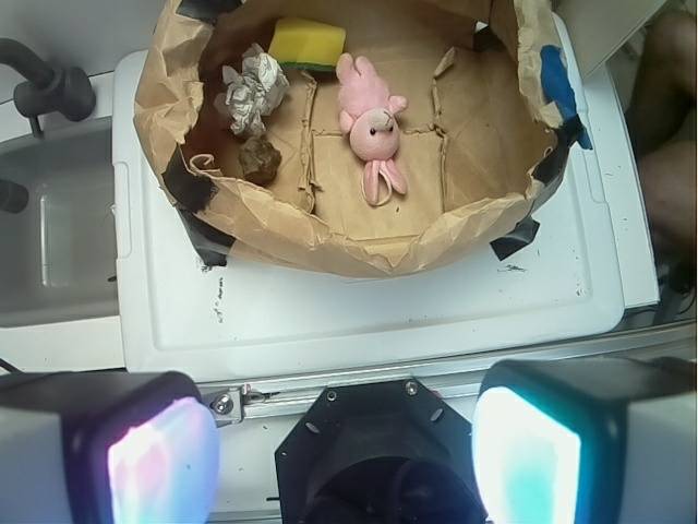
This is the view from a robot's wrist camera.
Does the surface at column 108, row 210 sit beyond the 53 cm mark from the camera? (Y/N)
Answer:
N
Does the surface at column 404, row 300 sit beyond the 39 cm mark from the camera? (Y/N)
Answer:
N
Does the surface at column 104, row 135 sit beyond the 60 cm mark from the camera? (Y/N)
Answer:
N
